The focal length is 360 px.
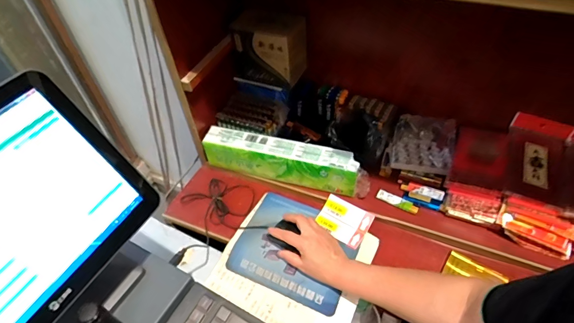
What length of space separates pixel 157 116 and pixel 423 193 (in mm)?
584

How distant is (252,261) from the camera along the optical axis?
2.093ft

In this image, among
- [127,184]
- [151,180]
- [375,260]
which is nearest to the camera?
[127,184]

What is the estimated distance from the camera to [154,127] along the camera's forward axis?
2.662 feet

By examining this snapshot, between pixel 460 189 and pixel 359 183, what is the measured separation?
0.178 meters

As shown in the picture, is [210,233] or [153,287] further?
[210,233]

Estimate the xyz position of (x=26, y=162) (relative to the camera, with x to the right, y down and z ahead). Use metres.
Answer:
(-0.258, 0.001, 0.351)

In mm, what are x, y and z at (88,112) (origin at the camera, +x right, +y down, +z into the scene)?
(-534, -131, 957)

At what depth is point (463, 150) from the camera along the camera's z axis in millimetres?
692

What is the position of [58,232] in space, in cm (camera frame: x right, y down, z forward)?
(-23.7, 7.4, 37.0)

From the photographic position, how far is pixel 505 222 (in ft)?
1.969

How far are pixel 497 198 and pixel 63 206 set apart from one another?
2.108ft

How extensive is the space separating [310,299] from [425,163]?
354mm

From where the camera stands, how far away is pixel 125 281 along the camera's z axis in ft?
1.575

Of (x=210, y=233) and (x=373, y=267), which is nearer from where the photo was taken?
(x=373, y=267)

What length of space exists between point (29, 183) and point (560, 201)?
0.737 m

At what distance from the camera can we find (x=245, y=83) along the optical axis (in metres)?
0.805

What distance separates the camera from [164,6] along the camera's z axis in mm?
604

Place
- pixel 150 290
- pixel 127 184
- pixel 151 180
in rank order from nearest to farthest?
1. pixel 127 184
2. pixel 150 290
3. pixel 151 180

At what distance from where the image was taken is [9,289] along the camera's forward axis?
341mm

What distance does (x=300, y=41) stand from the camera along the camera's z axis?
30.23 inches

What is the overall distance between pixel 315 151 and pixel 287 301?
0.912 ft
